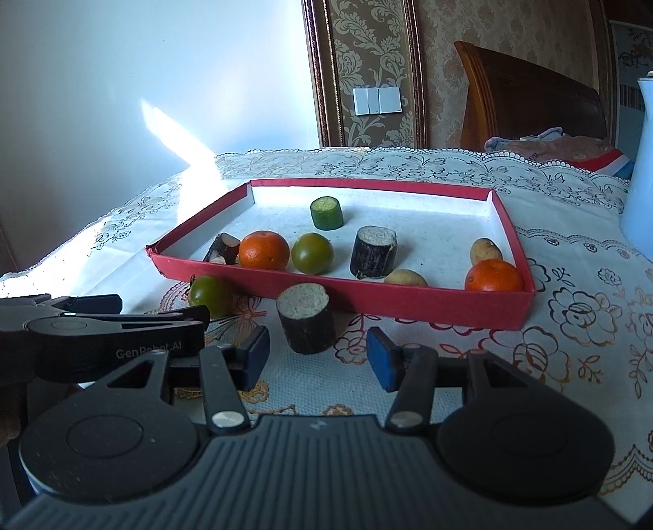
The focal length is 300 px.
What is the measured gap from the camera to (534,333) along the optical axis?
16.4 cm

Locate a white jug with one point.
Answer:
[640, 184]

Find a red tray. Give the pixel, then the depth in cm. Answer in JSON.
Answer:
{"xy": [408, 301], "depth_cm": 18.6}

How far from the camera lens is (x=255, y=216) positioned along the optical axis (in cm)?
37.4

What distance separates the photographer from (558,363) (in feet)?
0.454

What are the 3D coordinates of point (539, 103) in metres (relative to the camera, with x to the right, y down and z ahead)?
(1.101, -0.765, 1.056)

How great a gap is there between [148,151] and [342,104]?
615 mm

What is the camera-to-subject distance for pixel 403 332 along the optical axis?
0.191 m

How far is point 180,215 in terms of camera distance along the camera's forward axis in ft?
1.389

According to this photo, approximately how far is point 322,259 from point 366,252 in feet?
0.119

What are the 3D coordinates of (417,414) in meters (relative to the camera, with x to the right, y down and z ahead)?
(0.022, 0.034, 0.058)

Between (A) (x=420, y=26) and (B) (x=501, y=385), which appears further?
(A) (x=420, y=26)

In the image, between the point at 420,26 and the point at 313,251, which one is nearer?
the point at 313,251

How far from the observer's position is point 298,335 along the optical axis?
0.178 m

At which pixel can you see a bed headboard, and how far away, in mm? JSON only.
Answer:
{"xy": [531, 102], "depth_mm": 1030}

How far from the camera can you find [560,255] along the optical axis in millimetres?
227

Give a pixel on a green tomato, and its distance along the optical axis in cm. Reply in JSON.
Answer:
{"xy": [312, 253], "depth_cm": 24.0}

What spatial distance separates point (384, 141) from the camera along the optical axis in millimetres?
957

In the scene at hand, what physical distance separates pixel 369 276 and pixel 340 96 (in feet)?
2.585

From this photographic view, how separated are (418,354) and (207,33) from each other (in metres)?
0.974
